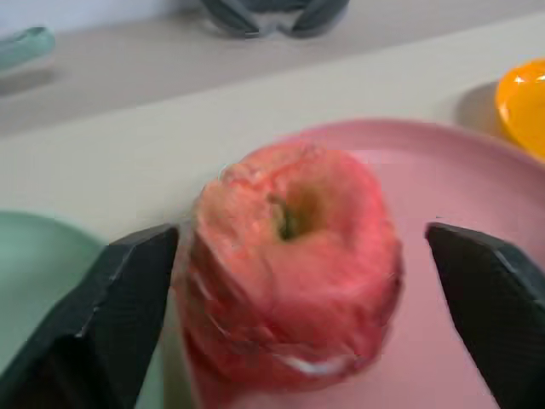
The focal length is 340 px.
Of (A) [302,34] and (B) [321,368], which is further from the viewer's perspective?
(A) [302,34]

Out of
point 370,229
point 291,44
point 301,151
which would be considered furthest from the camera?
point 291,44

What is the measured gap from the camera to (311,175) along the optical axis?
11.0cm

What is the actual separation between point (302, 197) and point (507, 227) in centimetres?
13.1

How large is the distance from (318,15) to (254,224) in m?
0.344

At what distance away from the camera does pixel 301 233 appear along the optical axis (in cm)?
10.2

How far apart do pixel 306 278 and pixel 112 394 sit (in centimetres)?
4.8

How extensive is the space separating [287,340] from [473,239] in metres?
0.052

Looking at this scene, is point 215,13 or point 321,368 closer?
point 321,368

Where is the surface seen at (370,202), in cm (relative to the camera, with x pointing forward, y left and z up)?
(10.0, -2.9, 0.1)

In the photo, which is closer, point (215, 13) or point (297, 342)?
point (297, 342)

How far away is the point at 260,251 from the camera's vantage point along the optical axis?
0.092 m

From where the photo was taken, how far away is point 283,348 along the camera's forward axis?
0.292 ft

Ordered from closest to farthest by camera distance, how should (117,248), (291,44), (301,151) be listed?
(117,248), (301,151), (291,44)

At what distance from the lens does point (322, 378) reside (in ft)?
0.308

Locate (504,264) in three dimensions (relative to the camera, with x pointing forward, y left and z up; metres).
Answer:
(0.068, -0.047, -0.012)

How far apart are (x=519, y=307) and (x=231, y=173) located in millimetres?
81

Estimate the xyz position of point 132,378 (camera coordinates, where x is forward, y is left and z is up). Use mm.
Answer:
(68, 29, -35)

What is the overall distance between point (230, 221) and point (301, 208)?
23 millimetres

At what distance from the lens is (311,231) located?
0.328ft

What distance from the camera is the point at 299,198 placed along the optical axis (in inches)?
4.21

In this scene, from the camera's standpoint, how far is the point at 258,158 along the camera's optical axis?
0.114m

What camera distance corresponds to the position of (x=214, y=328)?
0.099 metres
